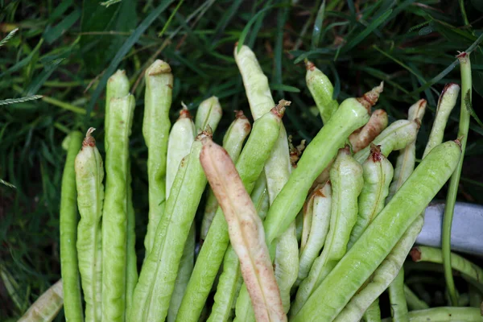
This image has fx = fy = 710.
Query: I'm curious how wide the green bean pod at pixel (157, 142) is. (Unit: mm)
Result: 17 mm
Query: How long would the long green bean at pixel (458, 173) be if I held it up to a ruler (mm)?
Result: 174 mm
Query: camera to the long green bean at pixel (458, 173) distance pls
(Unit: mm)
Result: 499 mm
